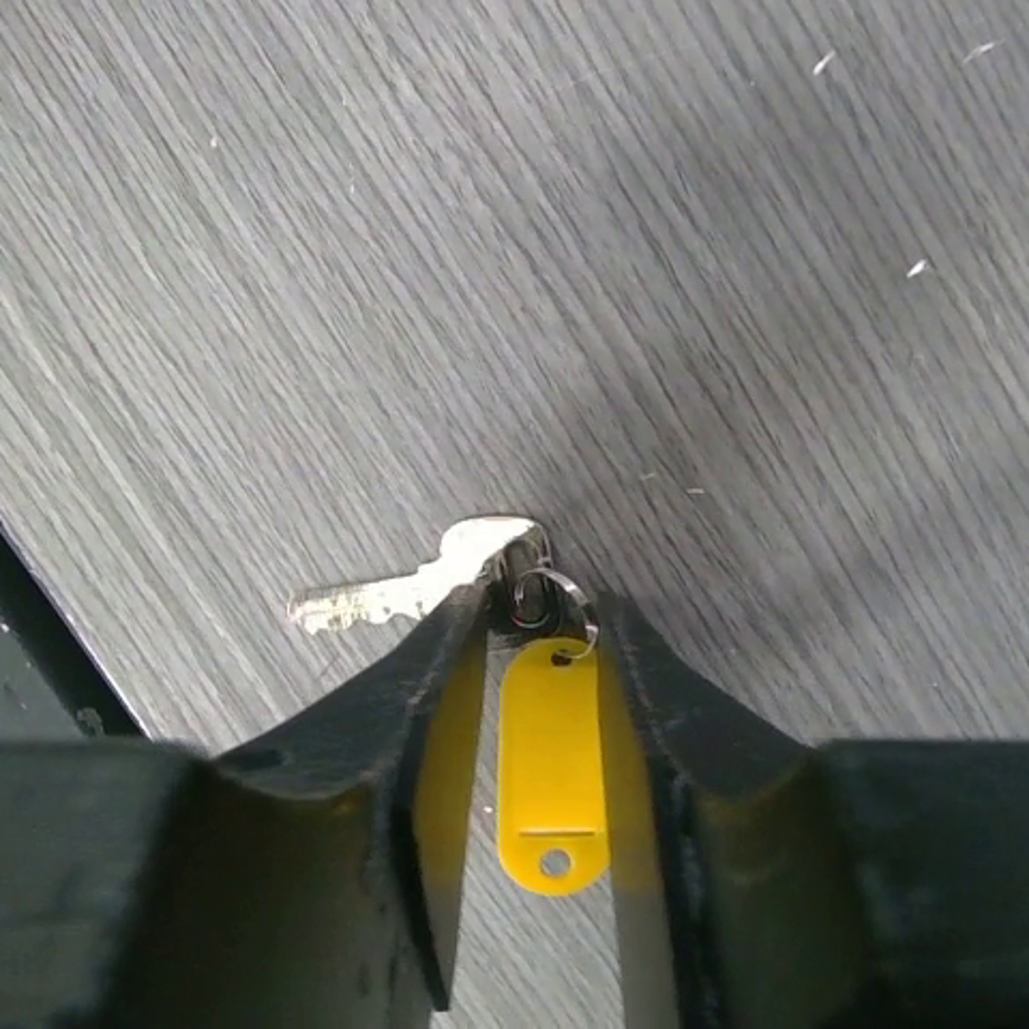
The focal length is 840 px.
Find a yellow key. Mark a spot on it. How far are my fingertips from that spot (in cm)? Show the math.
Where the fingertips would meet: pixel (538, 615), depth ≈ 14.9 cm
Yellow key: pixel (554, 819), depth ≈ 13.4 cm
Ahead = object depth − fingertip depth = 13.4 − 14.9 = -1.5 cm
Right of the fingertips ≈ 0.3 cm
Down from the fingertips ≈ 3.1 cm
Straight-line distance = √(ahead² + right² + down²) = √((-1.5)² + 0.3² + 3.1²) = 3.5 cm
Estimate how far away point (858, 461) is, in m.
0.139
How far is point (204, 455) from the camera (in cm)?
15.8
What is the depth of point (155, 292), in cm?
15.2
